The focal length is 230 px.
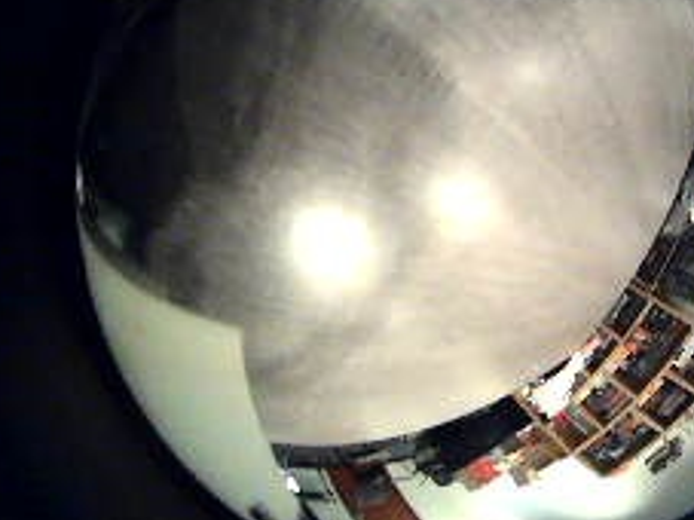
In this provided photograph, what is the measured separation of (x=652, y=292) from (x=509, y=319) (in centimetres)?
186.4

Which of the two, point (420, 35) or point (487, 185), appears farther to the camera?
point (487, 185)

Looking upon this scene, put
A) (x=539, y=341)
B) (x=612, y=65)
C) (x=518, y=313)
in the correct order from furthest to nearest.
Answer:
(x=539, y=341)
(x=518, y=313)
(x=612, y=65)

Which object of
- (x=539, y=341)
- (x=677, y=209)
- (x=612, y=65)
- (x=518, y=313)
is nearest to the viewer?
(x=612, y=65)

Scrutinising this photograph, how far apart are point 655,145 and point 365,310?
28.7 cm

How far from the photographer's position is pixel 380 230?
3.41 inches

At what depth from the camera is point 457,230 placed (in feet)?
0.29

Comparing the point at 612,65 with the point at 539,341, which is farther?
the point at 539,341

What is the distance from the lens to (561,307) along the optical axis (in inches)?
6.25

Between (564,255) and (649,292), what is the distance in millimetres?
1798

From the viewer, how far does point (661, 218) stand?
0.438 ft

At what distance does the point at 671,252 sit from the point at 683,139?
1542mm

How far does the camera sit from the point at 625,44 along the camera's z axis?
0.060 feet

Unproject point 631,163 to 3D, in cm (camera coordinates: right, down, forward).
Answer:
(20.6, -5.9, 6.8)

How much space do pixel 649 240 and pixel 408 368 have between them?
437 mm

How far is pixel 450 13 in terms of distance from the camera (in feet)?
0.13

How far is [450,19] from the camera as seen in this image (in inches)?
1.62

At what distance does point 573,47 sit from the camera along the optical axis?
0.111ft

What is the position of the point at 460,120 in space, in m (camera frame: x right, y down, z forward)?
(0.034, -0.046, 0.061)

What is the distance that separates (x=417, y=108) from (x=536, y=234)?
0.10 meters

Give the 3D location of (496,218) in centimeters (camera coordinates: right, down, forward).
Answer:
(6.4, -1.6, 8.7)

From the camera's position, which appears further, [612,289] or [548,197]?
[612,289]

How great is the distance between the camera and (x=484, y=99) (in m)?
0.06
